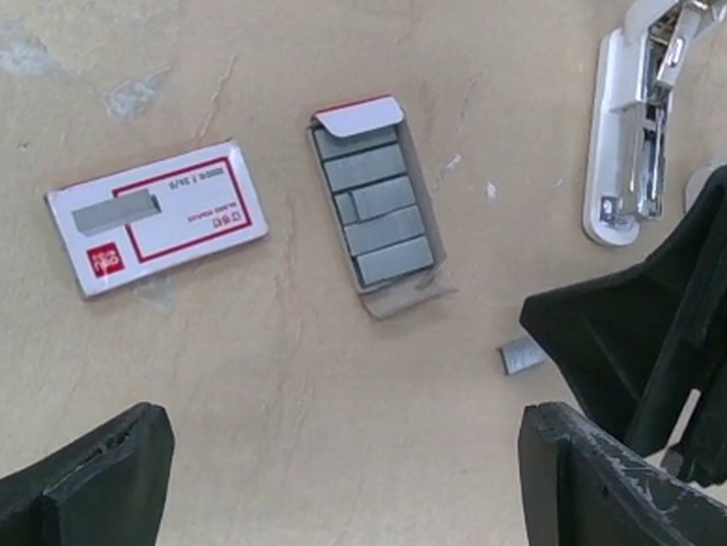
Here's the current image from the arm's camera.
<question>The red box at (154, 215) closer than 5 inches to the lens?</question>
<answer>No</answer>
<question>Estimate how far from the lens point (223, 479) is. (in inches)</question>
<answer>Estimated at 11.8 inches.</answer>
<question>Work out how far point (116, 354) is from the camera's viewpoint. (in inches)</question>
<answer>I'd say 11.4 inches.</answer>
<question>Between point (455, 85) and the red box at (154, 215), what's the distance? (in inches)</question>
<answer>My estimate is 5.8 inches.</answer>
<question>Which is closest to the camera between point (2, 384) and point (647, 223)?</question>
<answer>Point (2, 384) is closer.</answer>
<question>What distance separates point (92, 221) from the camera? (in inches)</question>
<answer>Roughly 10.8 inches from the viewpoint.</answer>
